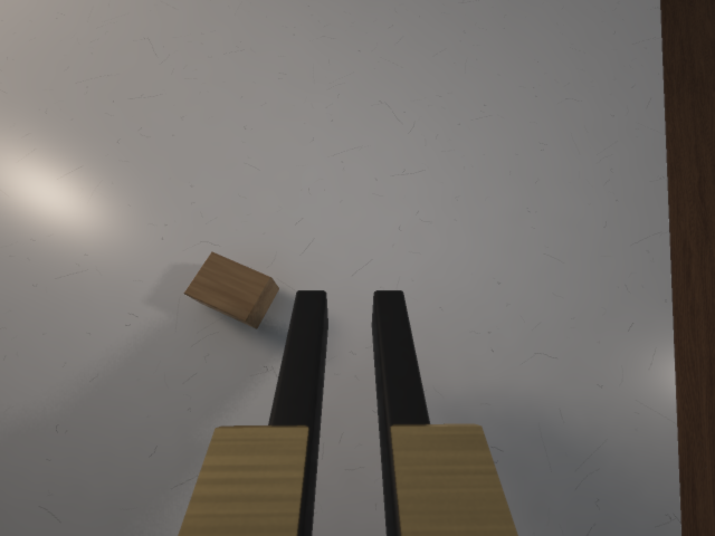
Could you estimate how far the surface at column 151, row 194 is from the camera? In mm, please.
about 170 mm
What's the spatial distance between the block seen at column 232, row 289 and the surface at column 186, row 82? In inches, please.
about 6.2 in
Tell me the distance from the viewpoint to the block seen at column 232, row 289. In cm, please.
about 13.3 cm
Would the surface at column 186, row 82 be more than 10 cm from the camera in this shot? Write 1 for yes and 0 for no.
1
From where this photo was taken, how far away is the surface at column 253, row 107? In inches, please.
about 7.7 in
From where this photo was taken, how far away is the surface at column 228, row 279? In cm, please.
about 13.5 cm
